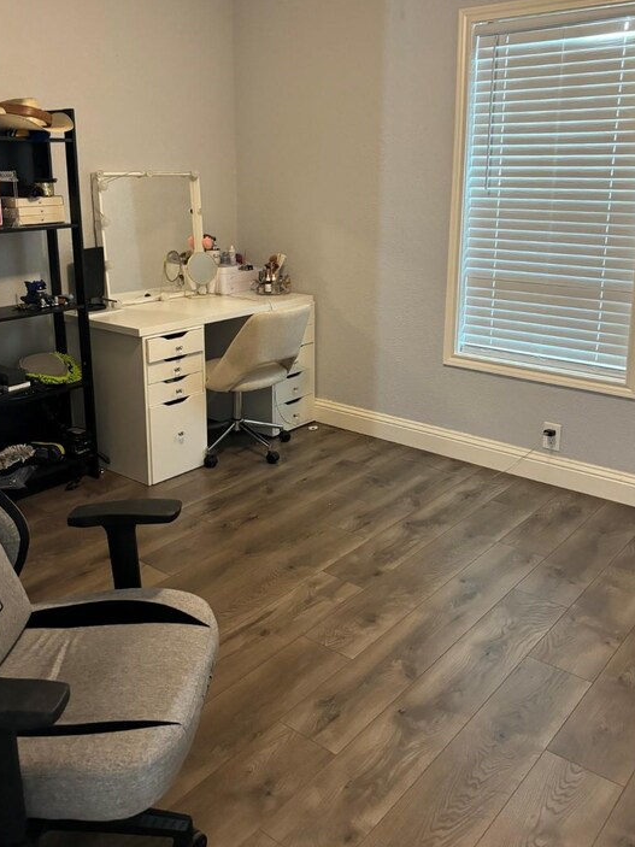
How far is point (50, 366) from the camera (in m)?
3.416
